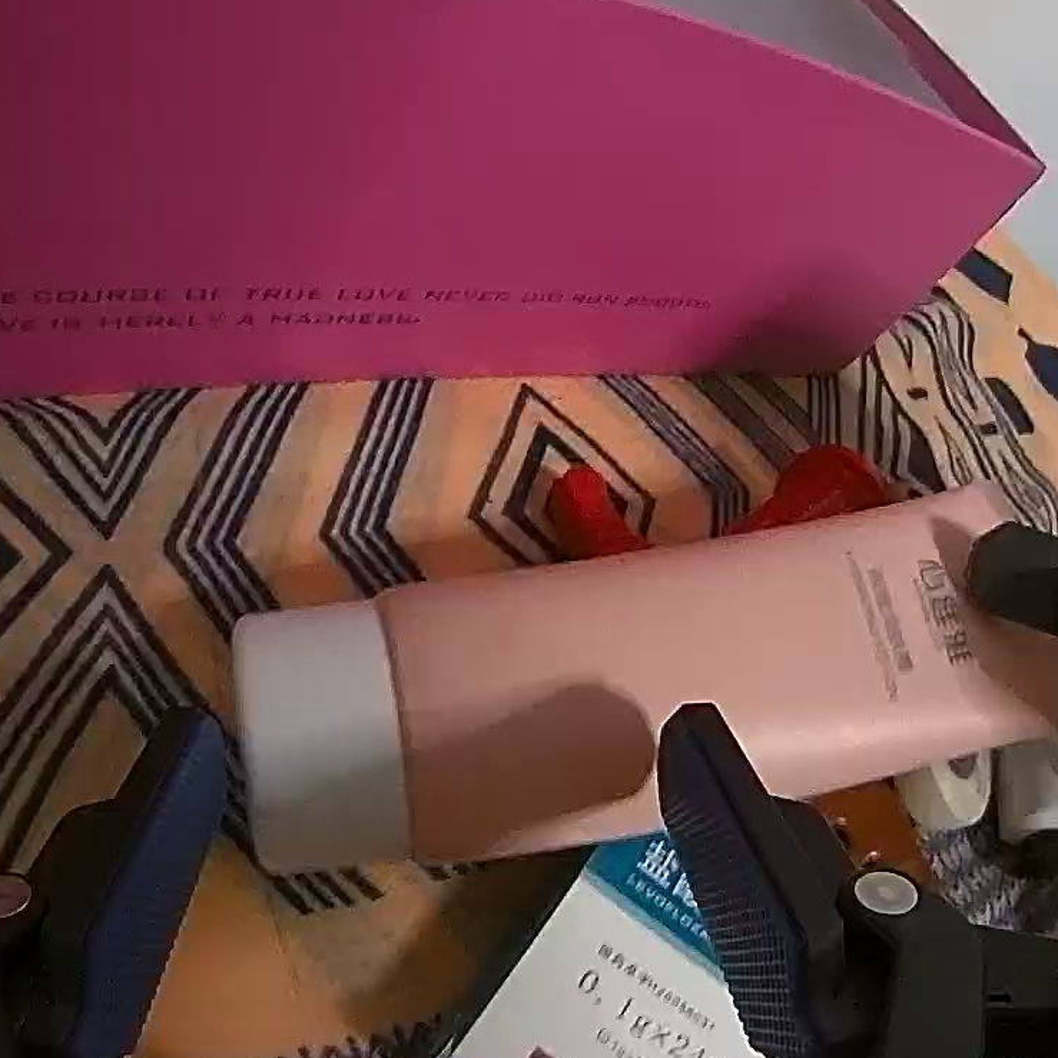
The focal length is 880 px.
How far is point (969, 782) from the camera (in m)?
0.181
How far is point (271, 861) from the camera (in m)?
0.123
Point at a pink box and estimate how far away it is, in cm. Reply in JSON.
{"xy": [254, 39], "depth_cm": 11.4}
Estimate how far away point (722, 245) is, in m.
0.196
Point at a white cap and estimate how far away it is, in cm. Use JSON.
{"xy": [309, 673], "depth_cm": 12.3}
